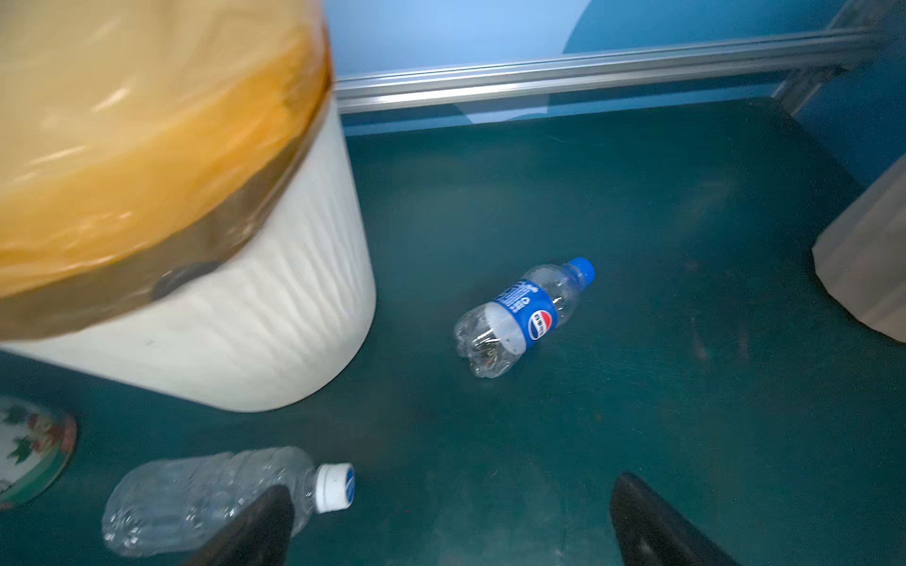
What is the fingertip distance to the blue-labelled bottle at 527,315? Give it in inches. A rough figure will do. 8 in
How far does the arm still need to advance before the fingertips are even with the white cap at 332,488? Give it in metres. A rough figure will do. 0.09 m
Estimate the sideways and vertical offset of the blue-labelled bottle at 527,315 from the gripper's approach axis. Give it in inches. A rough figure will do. right 3 in; down 2 in
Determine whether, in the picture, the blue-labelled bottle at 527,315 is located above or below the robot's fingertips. above
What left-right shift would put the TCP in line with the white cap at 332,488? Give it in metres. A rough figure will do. left 0.08 m
